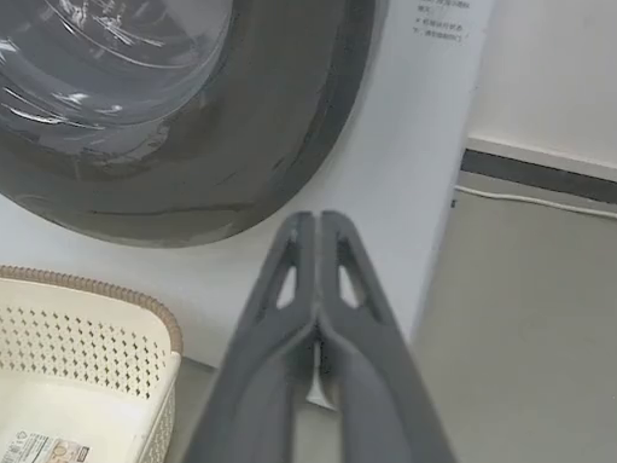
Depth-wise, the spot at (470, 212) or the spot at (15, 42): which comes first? The spot at (15, 42).
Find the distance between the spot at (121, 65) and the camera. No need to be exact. 20 inches.
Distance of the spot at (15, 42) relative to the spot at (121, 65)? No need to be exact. 4 inches.
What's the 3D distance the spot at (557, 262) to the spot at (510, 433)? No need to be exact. 12 inches.
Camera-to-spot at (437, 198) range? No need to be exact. 17 inches.
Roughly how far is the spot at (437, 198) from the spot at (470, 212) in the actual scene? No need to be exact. 22 inches.
